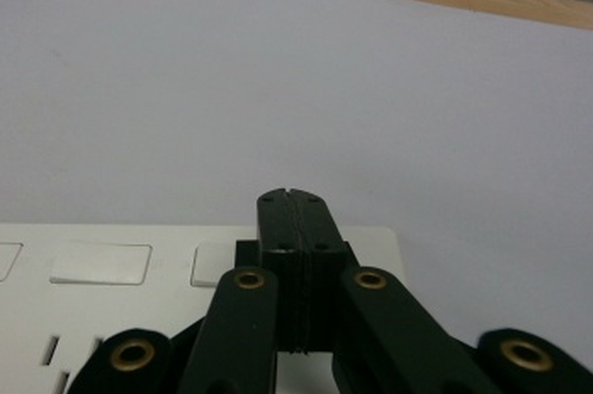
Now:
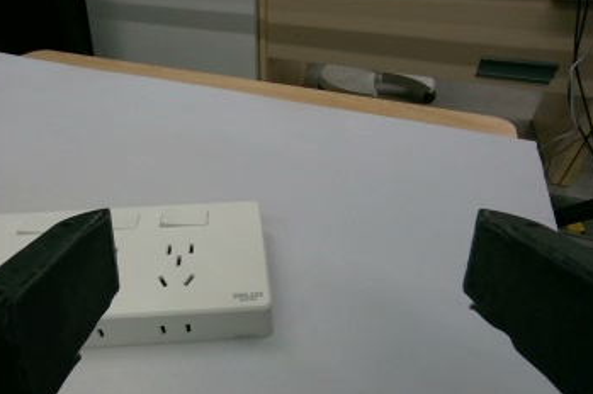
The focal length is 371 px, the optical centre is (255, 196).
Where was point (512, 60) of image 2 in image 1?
out of view
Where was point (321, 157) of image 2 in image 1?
[476, 107]
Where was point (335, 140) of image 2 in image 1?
[495, 73]
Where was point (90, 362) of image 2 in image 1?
out of view
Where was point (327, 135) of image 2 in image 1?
[477, 63]
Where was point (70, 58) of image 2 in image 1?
out of view
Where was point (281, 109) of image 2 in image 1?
[389, 13]
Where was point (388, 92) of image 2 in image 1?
out of view
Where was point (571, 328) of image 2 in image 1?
on the gripper
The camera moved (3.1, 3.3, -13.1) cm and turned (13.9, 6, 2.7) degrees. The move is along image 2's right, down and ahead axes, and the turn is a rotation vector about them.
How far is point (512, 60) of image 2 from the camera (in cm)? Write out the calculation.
Match in image 1: out of view, so can't triangulate
Estimated depth ≈ 117.8 cm
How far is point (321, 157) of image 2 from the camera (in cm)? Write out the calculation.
Match in image 1: (476, 107)
Lens distortion: small
Without the rotation = (476, 107) rotated by (-13.9, -6, -2.7) degrees = (419, 192)
Disparity in x = 419 - 321 = 98 px
Pixels from centre = 419 - 255 = 164 px
Depth = (focal length * move right - pixels from centre * move ahead) / disparity = (371 * 3.1 - 164 * (-13.1)) / 98 = (1150.1 - (-2148.4)) / 98 = 3298.5 / 98 = 33.7 cm
